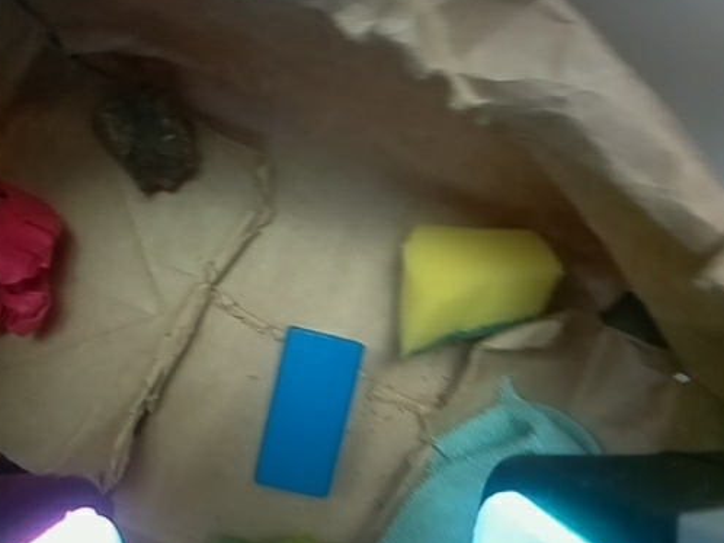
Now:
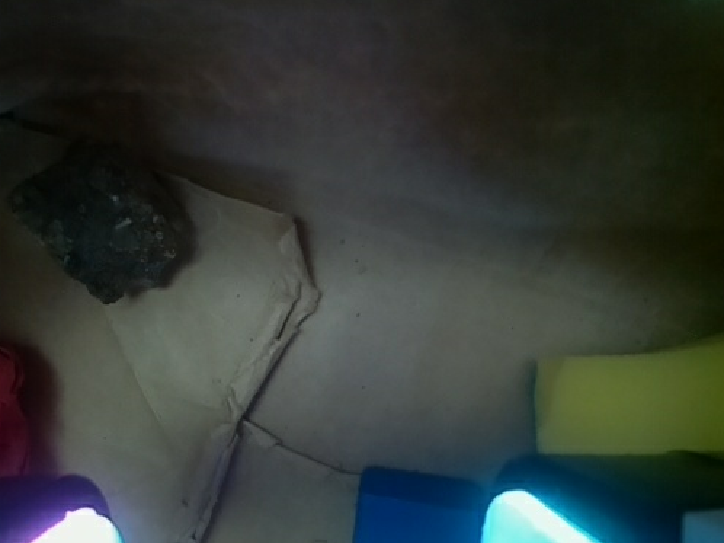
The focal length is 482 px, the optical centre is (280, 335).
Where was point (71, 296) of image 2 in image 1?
[100, 188]
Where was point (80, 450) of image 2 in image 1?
[89, 298]
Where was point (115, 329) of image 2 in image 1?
[132, 215]
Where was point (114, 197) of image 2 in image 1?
[166, 119]
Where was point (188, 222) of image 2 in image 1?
[196, 152]
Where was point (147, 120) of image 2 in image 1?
[183, 82]
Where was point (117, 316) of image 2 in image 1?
[134, 206]
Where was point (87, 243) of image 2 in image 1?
[141, 145]
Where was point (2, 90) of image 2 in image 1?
[100, 38]
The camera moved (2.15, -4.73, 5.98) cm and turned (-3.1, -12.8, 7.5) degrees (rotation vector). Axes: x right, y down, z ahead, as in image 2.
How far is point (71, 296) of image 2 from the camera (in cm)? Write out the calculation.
Match in image 1: (100, 188)
Lens distortion: small
With the camera's turn undone = (100, 188) rotated by (3.1, 12.8, -7.5) degrees = (195, 186)
Parallax in x = 195 - 71 = 124 px
Pixels from centre = 195 - 280 = -85 px
Depth = (focal length · move right - pixels from centre · move ahead) / parallax = (482 · 2.15 - (-85) · 5.98) / 124 = (1036.3 - (-508.3)) / 124 = 1544.6 / 124 = 12.5 cm
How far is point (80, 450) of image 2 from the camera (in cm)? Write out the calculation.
Match in image 1: (89, 298)
Lens distortion: small
With the camera's turn undone = (89, 298) rotated by (3.1, 12.8, -7.5) degrees = (200, 292)
Parallax in y = 292 - 450 = -158 px
Pixels from centre = 292 - 335 = -43 px
Depth = (focal length · move down - pixels from centre · move ahead) / parallax = (482 · (-4.73) - (-43) · 5.98) / (-158) = (-2279.86 - (-257.14)) / (-158) = -2022.72 / (-158) = 12.8 cm
